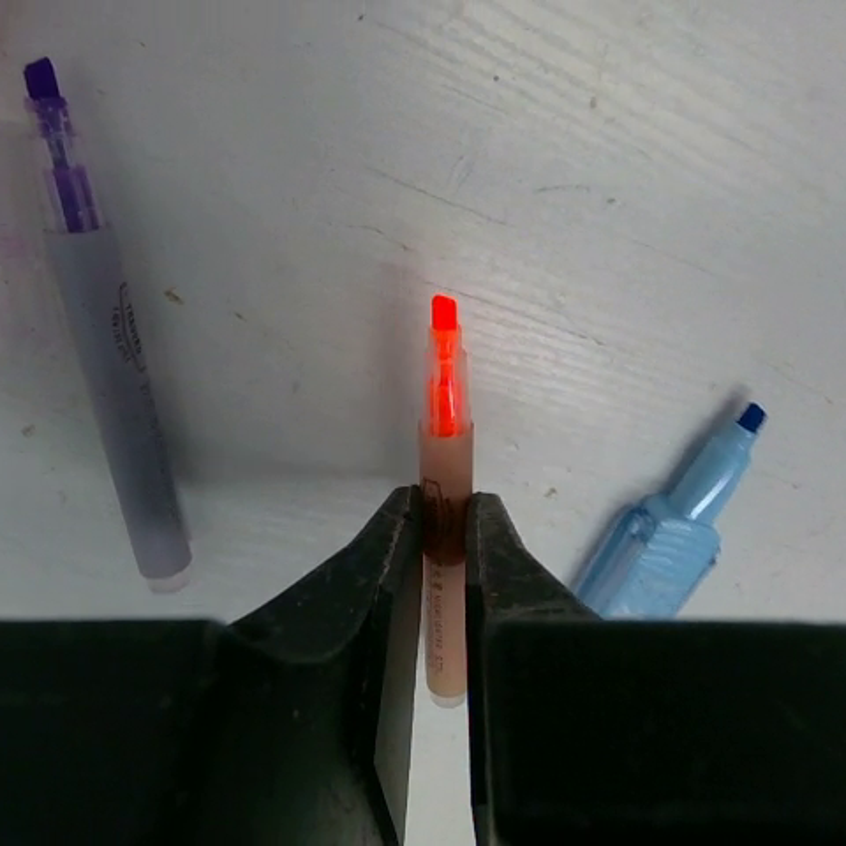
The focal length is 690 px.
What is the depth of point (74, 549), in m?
0.156
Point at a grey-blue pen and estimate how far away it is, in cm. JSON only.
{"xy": [85, 259], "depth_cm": 12.2}
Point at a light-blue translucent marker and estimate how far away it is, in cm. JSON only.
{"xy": [660, 547], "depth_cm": 16.9}
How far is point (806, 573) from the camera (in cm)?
19.9
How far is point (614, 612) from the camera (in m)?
0.175
